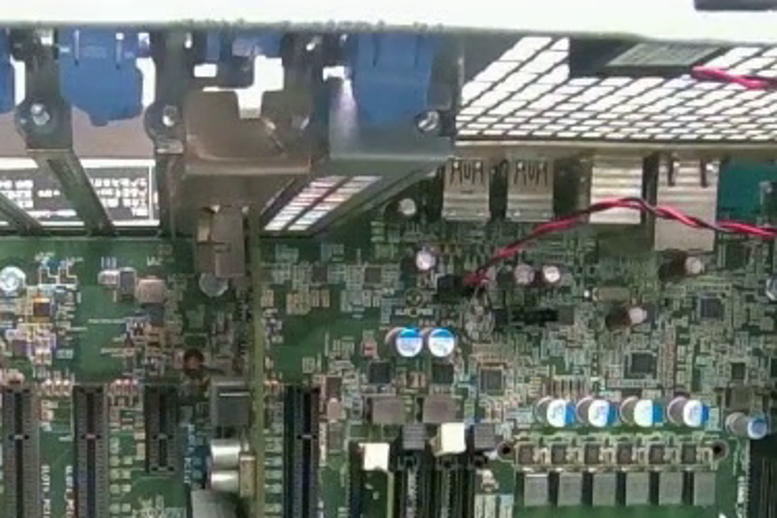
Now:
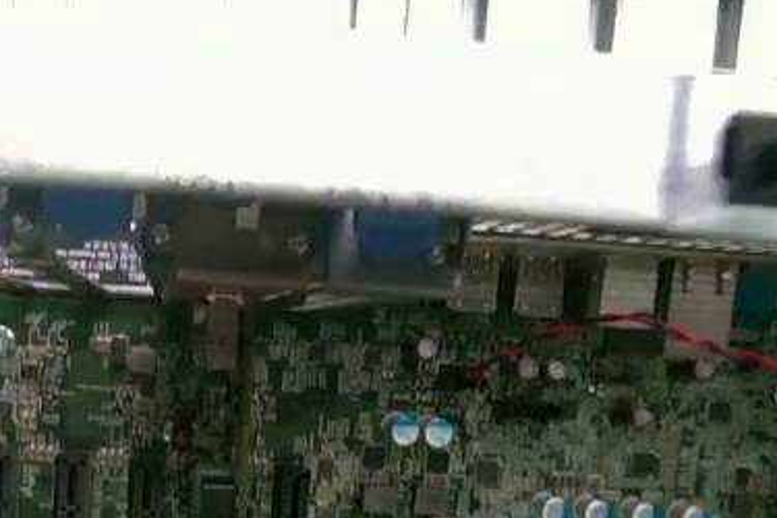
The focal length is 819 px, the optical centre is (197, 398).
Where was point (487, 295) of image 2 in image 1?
[480, 204]
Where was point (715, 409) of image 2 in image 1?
[707, 306]
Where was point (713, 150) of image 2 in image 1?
out of view
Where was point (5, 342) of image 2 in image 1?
[16, 282]
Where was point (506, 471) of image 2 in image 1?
[509, 378]
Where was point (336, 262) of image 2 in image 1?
[335, 139]
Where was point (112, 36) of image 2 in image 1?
out of view
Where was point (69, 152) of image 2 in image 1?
out of view
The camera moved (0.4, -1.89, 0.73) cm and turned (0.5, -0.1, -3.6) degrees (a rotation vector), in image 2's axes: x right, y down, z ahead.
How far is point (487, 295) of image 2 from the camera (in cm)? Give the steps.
In image 1: (480, 204)
Lens distortion: small
Corrected for the turn = (480, 204) rotated by (-0.5, 0.1, 3.6) degrees = (492, 230)
Parallax in y = 230 − 295 = -65 px
Pixels from centre = 230 − 398 = -168 px
Depth = (focal length × move down − pixels from centre × move ahead) / parallax = (819 × (-1.89) − (-168) × 0.73) / (-65) = (-1547.91 − (-122.64)) / (-65) = -1425.27 / (-65) = 21.9 cm
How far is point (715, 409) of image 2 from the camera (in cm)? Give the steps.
In image 1: (707, 306)
Lens distortion: small
Corrected for the turn = (707, 306) rotated by (-0.5, 0.1, 3.6) degrees = (713, 345)
Parallax in y = 345 − 409 = -64 px
Pixels from centre = 345 − 398 = -53 px
Depth = (focal length × move down − pixels from centre × move ahead) / parallax = (819 × (-1.89) − (-53) × 0.73) / (-64) = (-1547.91 − (-38.69)) / (-64) = -1509.22 / (-64) = 23.6 cm
